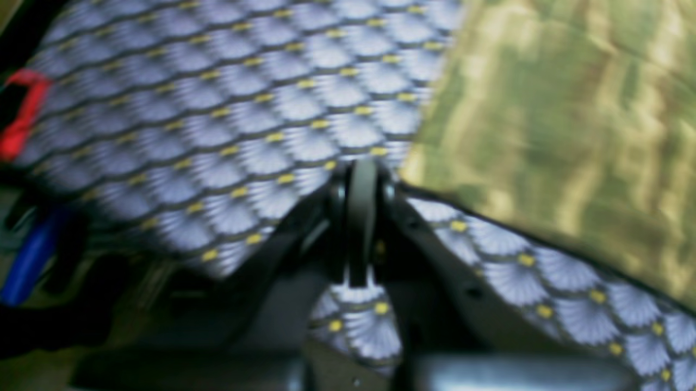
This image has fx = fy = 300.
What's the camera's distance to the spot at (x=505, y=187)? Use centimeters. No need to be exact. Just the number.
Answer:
17
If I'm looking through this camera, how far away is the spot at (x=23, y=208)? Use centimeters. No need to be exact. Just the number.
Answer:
20
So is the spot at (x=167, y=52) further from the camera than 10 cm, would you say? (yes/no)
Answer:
Yes.
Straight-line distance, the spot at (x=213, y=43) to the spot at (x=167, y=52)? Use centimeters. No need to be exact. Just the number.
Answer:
3
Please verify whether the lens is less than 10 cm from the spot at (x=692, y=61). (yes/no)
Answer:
No.
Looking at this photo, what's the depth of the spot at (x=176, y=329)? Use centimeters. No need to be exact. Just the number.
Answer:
5
